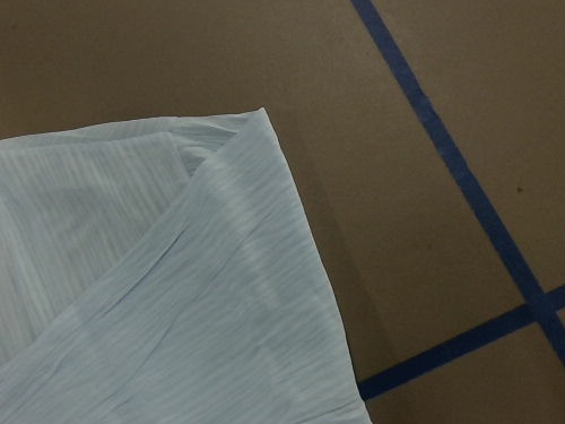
The actual distance between the spot at pixel column 332, row 260 and the spot at pixel column 35, row 373 is close to 19.4 cm.
The distance between the camera and the spot at pixel column 35, row 373 comes out to 31.8 cm.
Between the spot at pixel column 55, row 17 and the spot at pixel column 368, row 294, the more distant from the lens is the spot at pixel column 55, row 17.
The distance between the camera and the spot at pixel column 520, row 93 comes out to 28.3 cm.
The estimated depth of the spot at pixel column 66, row 208 from the camera is 33.3 cm.
The spot at pixel column 427, row 228 is at a depth of 28.2 cm.
Measured in 3D, the distance from the spot at pixel column 368, row 294 to the spot at pixel column 66, row 208 is 19.7 cm.
